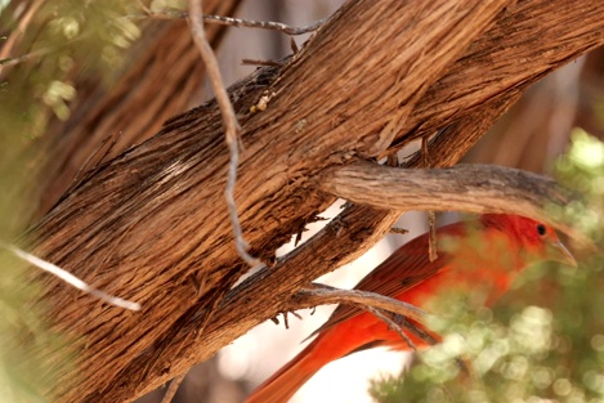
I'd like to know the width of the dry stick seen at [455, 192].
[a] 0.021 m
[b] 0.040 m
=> [a] 0.021 m
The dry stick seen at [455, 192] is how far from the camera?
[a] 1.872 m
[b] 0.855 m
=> [b] 0.855 m
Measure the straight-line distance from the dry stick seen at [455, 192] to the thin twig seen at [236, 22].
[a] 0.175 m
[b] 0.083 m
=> [a] 0.175 m
